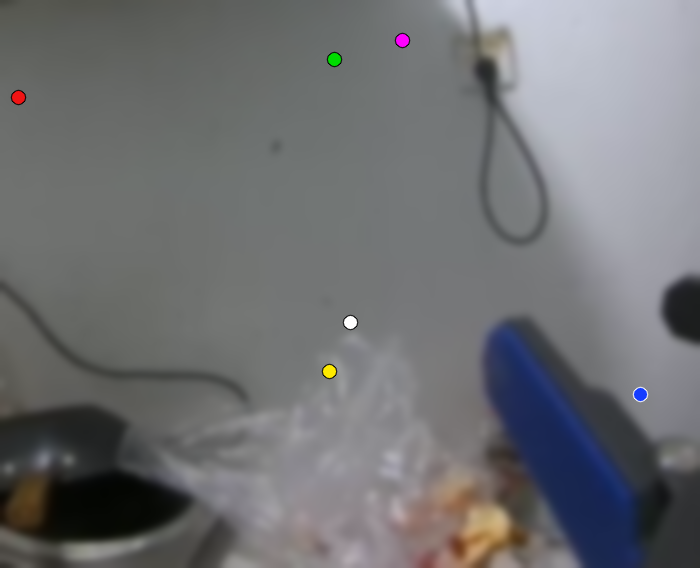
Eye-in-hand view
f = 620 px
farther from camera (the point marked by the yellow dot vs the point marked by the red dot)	point marked by the red dot
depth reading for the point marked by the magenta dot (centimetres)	88.8
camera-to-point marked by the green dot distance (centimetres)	89.2
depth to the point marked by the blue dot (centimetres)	94.6
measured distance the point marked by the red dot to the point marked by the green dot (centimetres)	54.1
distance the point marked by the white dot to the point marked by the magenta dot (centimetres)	43.2
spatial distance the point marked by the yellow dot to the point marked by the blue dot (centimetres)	56.1
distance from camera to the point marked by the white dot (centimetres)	93.8
